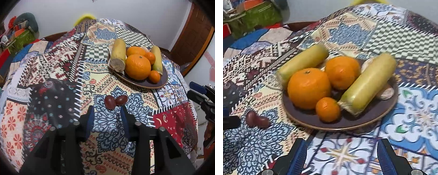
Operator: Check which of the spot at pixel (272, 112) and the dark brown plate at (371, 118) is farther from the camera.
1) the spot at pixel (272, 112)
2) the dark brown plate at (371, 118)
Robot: 1) the spot at pixel (272, 112)
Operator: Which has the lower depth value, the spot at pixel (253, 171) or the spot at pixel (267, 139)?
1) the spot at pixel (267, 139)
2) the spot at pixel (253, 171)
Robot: 2) the spot at pixel (253, 171)
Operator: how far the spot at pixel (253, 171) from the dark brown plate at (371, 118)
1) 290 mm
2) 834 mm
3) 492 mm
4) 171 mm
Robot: 4) 171 mm
